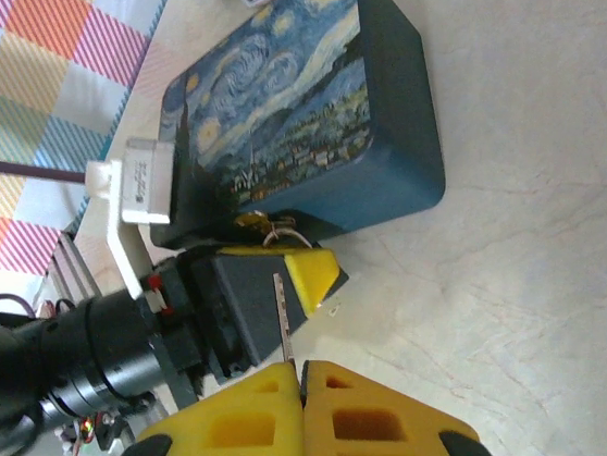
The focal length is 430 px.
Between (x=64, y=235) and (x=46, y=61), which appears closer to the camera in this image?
(x=46, y=61)

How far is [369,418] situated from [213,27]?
0.498m

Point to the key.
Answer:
(283, 318)

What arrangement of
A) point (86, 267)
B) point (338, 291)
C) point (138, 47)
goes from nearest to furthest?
1. point (338, 291)
2. point (86, 267)
3. point (138, 47)

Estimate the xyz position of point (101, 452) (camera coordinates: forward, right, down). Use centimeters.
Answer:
(43.1, -20.7, 23.0)

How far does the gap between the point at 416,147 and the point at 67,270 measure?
1.984 feet

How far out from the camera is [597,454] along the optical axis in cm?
16.0

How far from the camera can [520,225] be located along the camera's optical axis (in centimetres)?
19.9

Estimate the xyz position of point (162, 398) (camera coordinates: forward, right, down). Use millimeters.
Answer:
(376, -125, 152)

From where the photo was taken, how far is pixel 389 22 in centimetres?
22.3

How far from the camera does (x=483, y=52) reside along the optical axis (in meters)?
0.234

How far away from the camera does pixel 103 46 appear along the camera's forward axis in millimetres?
651

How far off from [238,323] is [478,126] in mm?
159

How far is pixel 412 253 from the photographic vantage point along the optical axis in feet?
0.772

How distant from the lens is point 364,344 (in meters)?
0.242

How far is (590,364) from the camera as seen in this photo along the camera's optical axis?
16.8 centimetres

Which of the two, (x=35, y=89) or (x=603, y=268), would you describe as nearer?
(x=603, y=268)

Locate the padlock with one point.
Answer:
(267,225)

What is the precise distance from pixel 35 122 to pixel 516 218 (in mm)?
679
